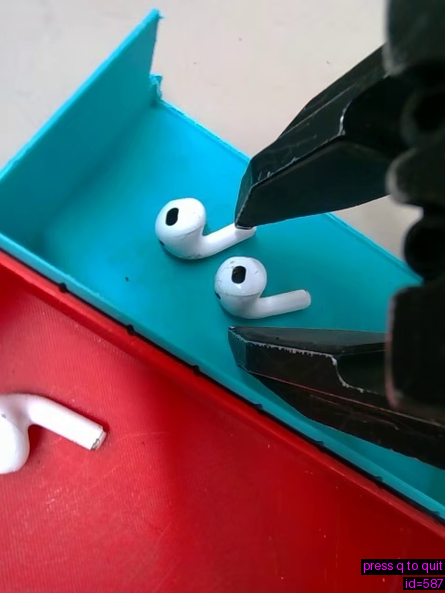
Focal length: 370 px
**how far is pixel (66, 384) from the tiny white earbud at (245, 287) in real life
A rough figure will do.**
6 centimeters

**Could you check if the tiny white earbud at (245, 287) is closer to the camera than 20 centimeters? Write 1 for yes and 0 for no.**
1

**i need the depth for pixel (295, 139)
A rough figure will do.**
7 centimeters

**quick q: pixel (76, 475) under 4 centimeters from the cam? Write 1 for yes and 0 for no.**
0

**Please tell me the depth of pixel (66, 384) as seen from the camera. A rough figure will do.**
10 centimeters

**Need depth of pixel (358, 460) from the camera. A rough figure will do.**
8 centimeters

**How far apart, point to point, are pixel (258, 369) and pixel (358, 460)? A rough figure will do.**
3 centimeters

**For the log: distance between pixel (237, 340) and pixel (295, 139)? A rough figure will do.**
5 centimeters

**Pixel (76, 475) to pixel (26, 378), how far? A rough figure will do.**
3 centimeters

